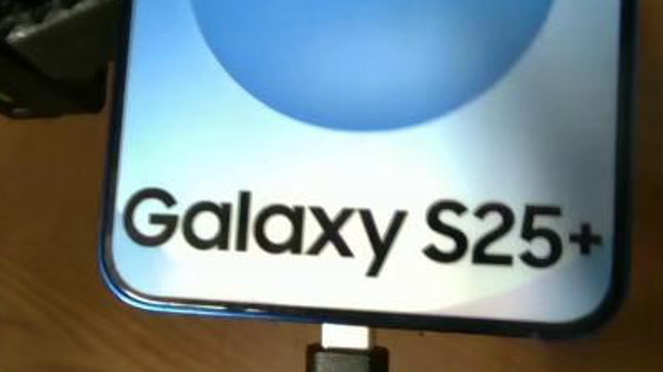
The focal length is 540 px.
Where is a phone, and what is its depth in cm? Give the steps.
Location: (369, 140)
Edge pixels: (110, 137), (628, 153)
Apparent size = √((628 − 110)² + (153 − 137)²) = 518 px
Actual size ≈ 7.4 cm
Depth = focal length × actual size ÷ apparent size = 540 × 7.4 ÷ 518 = 7.7 cm
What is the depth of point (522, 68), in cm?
7.4
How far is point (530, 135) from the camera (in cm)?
7.3
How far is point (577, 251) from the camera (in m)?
0.07
